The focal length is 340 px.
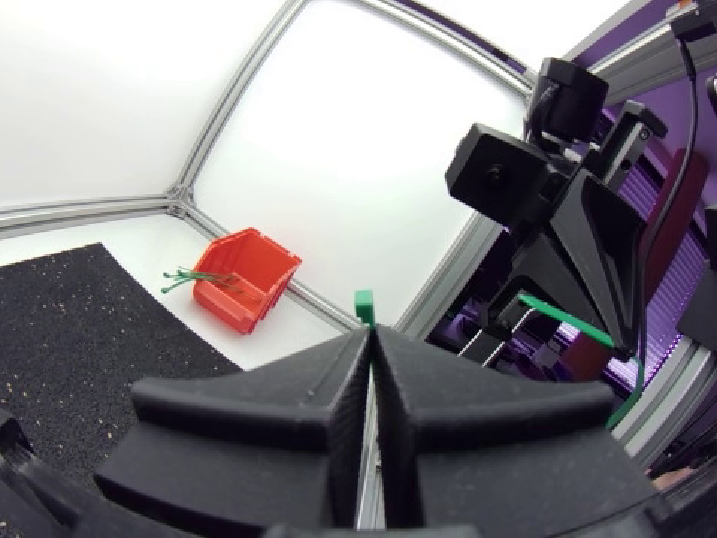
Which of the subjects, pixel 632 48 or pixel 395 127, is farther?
pixel 395 127

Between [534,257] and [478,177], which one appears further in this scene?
[478,177]

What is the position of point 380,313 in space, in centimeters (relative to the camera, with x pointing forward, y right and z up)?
(86.9, 5.5, -11.4)

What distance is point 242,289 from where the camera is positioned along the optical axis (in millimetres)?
733

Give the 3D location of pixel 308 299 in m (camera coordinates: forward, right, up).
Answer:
(0.850, -0.127, -0.078)

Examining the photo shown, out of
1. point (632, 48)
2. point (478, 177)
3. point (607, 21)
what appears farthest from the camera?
point (607, 21)

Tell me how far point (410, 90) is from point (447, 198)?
0.28 metres

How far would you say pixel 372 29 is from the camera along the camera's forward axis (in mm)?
709

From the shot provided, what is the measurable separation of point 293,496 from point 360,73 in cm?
87.3

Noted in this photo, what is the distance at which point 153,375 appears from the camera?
375 mm

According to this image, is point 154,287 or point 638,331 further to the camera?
point 154,287

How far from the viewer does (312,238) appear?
84.9cm

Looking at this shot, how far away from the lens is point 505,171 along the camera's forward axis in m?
0.17

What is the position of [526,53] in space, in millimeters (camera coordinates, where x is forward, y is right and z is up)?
(569, 370, 472)

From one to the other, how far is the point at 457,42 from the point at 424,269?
58.1 centimetres

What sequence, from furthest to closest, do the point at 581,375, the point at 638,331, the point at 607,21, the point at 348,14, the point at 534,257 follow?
the point at 581,375 → the point at 348,14 → the point at 607,21 → the point at 534,257 → the point at 638,331

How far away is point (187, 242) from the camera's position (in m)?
0.76

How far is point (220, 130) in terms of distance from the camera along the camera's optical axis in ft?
2.66

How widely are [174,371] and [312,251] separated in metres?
0.51

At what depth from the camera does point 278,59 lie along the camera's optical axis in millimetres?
755

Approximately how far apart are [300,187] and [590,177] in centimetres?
76.1

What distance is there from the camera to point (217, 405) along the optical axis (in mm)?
40

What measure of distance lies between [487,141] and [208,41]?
725mm
